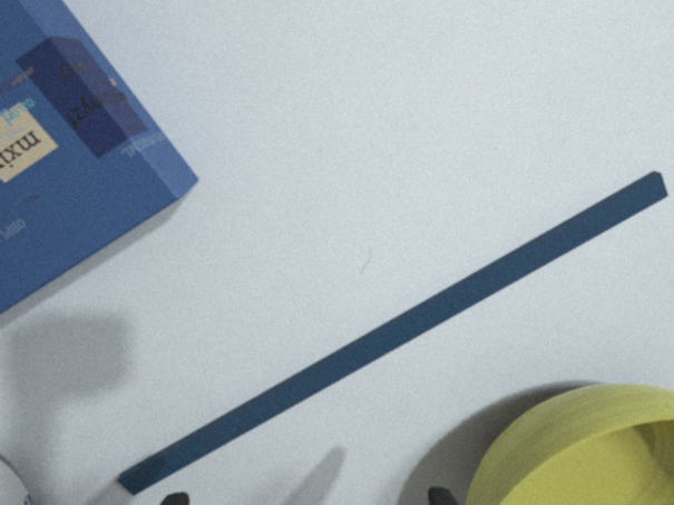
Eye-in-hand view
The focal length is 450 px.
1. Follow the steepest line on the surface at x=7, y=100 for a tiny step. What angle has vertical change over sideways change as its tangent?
0°
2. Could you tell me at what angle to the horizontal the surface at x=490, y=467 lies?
71°
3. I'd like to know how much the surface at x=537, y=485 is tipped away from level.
0°
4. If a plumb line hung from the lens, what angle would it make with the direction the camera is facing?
22°
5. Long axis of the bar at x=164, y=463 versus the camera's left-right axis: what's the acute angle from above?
31°
